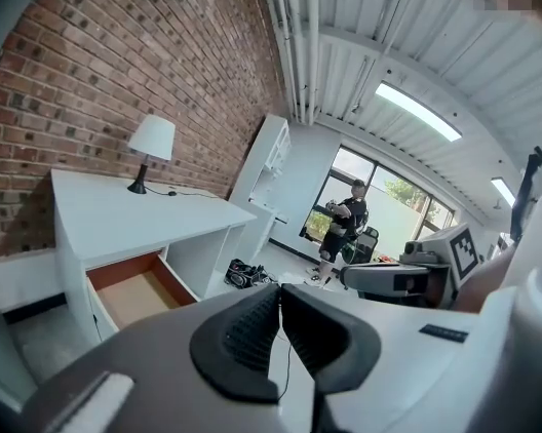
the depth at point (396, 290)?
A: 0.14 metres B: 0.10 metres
A
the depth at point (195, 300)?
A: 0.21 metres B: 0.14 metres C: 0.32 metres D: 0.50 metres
D
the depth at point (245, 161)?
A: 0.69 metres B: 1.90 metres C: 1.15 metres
B
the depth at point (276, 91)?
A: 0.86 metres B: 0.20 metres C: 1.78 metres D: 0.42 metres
C
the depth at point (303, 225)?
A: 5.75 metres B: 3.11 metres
B
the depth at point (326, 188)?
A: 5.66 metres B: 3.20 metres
B
